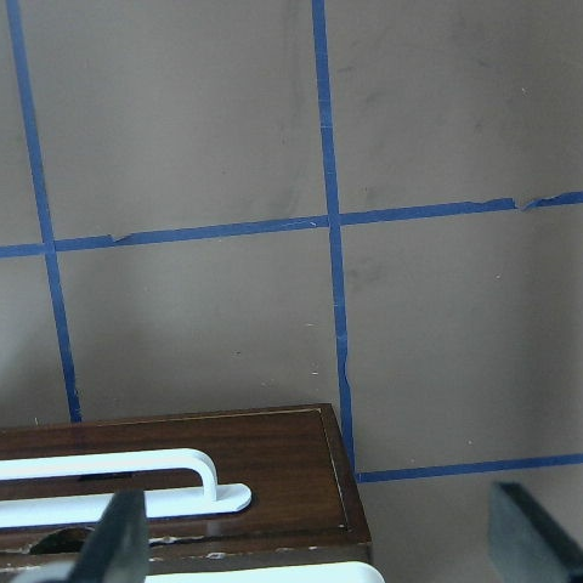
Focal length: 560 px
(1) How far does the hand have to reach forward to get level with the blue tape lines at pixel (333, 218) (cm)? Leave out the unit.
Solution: 33.0
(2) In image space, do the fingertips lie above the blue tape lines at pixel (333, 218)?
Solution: no
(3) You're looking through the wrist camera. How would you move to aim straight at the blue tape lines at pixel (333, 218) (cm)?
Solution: right by 3.9 and up by 9.1
